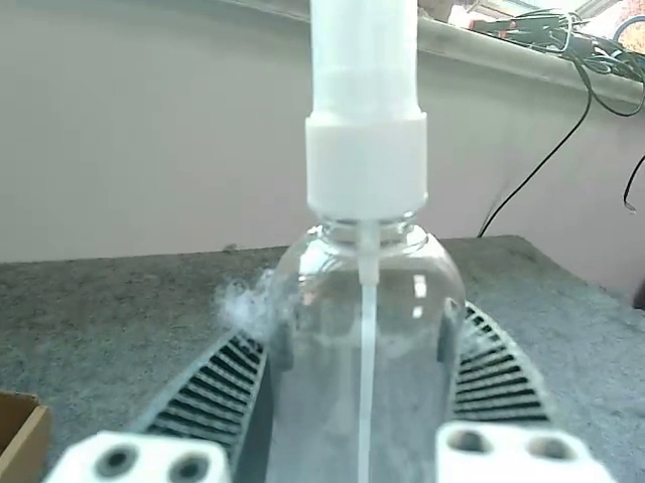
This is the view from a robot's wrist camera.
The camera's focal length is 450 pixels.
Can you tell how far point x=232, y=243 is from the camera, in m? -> Around 0.491 metres
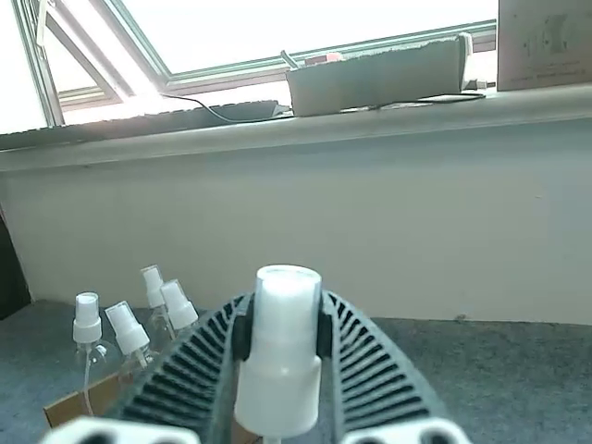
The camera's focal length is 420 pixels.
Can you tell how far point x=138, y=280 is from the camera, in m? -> Around 0.657 metres
